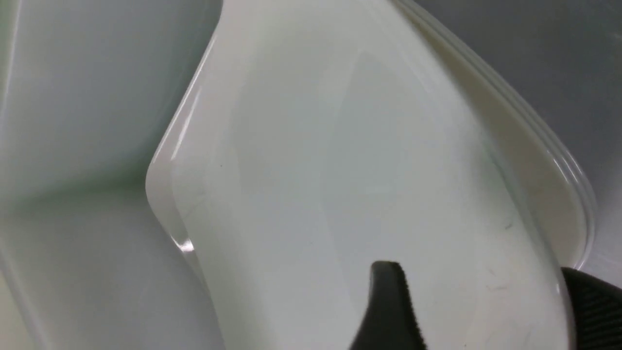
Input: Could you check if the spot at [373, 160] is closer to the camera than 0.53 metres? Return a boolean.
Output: true
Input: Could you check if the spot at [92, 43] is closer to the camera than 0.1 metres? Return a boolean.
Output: false
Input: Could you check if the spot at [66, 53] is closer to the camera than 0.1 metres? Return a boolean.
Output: false
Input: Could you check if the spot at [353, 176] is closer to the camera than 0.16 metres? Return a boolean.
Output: false
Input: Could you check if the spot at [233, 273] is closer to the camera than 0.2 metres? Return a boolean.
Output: false
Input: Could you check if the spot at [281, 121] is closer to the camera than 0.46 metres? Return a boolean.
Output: true
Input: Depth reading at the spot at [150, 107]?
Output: 0.324 metres
